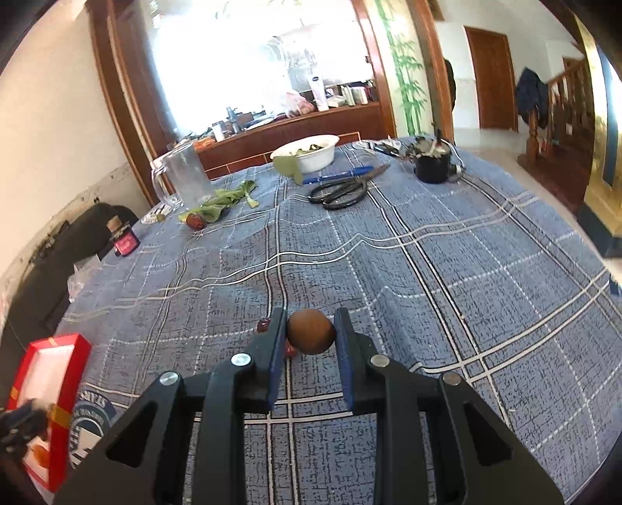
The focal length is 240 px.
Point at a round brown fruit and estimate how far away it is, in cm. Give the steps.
Location: (311, 331)
Opposite edges: (309, 308), (311, 355)
Apparent span = √((311 - 309)² + (355 - 308)²) = 47 px
Actual span ≈ 2.3 cm
Distance = focal length × actual span / apparent span = 240 × 2.3 / 47 = 11.7 cm
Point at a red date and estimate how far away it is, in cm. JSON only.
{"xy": [194, 220], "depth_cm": 40.0}
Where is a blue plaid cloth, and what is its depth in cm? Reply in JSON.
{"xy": [447, 272], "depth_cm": 19.2}
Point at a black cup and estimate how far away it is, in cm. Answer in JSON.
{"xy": [432, 163], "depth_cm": 29.9}
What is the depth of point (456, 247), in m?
0.211
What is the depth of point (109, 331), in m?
0.241
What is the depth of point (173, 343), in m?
0.207
